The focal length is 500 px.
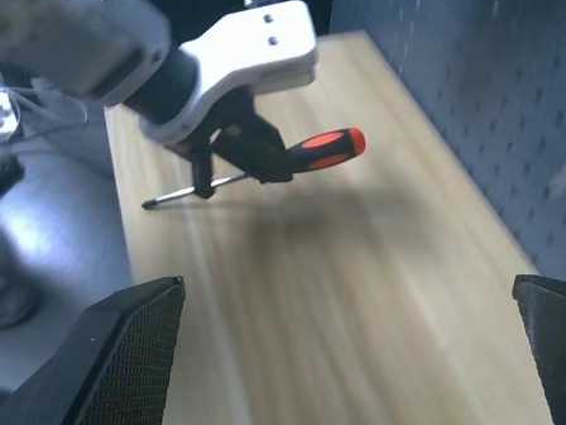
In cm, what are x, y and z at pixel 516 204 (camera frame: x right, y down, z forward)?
(17.5, -0.6, 36.7)

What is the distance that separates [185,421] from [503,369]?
0.203 meters

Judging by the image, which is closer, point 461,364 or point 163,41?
point 163,41

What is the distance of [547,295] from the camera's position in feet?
0.293

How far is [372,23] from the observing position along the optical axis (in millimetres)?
545

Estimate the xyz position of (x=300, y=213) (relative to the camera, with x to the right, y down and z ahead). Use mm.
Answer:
(14, 1, 392)

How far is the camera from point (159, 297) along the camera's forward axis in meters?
0.090

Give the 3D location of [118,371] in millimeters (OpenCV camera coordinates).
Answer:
(-23, 23, 70)

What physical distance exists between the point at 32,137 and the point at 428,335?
1.398 meters

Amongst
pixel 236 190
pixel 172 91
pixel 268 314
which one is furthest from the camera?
pixel 236 190

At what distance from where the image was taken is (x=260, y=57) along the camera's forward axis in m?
0.278

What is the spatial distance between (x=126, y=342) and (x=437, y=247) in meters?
0.330

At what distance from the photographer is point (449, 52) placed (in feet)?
1.375

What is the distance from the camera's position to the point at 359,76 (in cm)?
51.2

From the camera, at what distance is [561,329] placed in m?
0.084

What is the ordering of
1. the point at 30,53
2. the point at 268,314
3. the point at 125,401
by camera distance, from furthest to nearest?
the point at 268,314 > the point at 30,53 > the point at 125,401

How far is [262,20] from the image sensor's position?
28.7cm

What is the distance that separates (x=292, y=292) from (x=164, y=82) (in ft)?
0.525

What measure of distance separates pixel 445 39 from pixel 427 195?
13.2 cm

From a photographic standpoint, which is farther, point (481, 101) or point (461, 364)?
point (481, 101)

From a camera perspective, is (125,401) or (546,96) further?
(546,96)

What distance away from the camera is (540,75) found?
321 mm

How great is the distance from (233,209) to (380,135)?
155 millimetres
